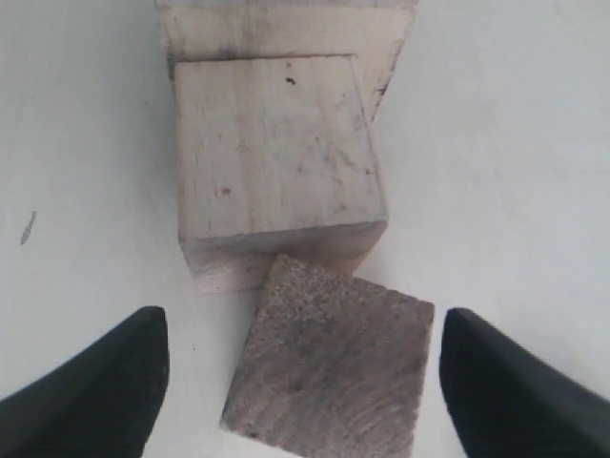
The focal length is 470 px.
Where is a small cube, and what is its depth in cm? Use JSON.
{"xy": [329, 367], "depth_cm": 12.1}
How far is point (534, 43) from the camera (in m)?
0.246
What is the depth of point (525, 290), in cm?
19.1
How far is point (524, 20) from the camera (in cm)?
25.2
